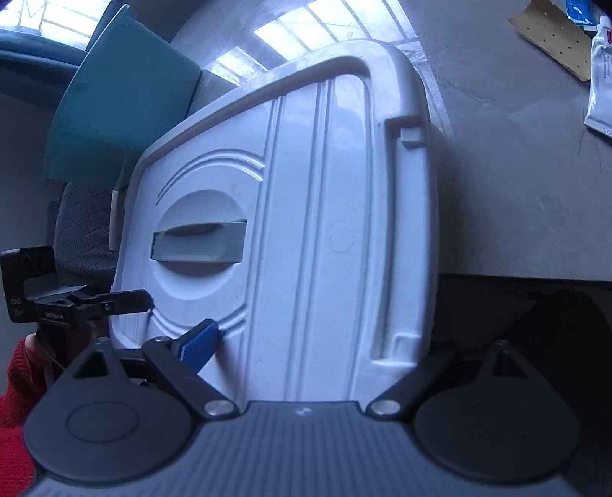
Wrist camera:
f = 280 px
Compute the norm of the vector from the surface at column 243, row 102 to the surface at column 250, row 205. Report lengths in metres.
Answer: 0.065 metres
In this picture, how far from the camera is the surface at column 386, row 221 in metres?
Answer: 0.087 metres
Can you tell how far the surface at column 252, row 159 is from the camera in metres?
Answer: 0.139 metres
